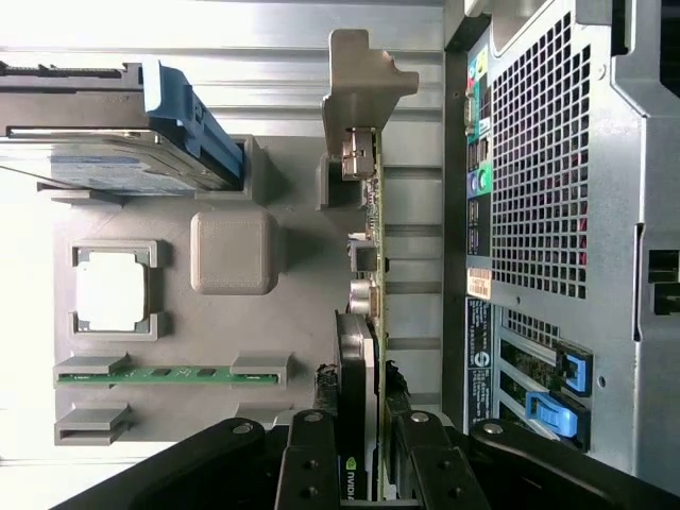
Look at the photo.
### In the real world, how wide is the grey block at 235,241? Answer in centimeters.
~2.9 centimetres

